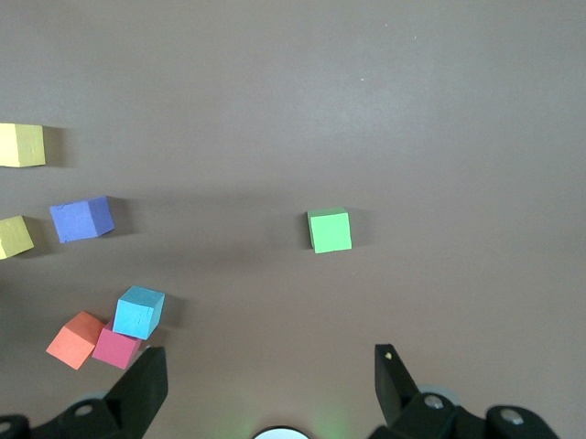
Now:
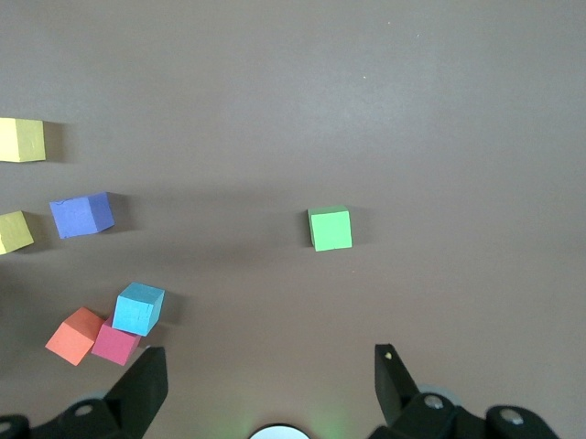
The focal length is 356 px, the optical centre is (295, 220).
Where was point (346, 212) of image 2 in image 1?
[345, 214]
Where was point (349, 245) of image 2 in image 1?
[348, 247]
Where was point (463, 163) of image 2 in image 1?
[462, 164]
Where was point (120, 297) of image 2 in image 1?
[120, 301]
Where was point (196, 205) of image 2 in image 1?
[195, 208]
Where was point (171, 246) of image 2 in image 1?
[171, 249]
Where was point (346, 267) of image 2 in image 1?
[346, 269]
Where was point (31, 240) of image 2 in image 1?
[31, 245]
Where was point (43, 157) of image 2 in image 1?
[43, 162]
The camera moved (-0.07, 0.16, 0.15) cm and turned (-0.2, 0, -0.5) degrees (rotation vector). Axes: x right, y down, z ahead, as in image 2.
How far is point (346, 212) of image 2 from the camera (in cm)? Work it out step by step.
Match in image 1: (345, 214)
Lens distortion: small
Corrected for the turn = (345, 214) rotated by (0.2, 0, 0.5) degrees = (345, 213)
Shift in x = 345 - 346 = -1 px, too small to triangulate
Depth by eye ≈ 54.9 cm
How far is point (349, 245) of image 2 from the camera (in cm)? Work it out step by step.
Match in image 1: (348, 247)
Lens distortion: small
Corrected for the turn = (348, 247) rotated by (0.2, 0, 0.5) degrees = (348, 246)
Shift in x = 348 - 349 = -1 px, too small to triangulate
Depth by eye ≈ 56.1 cm
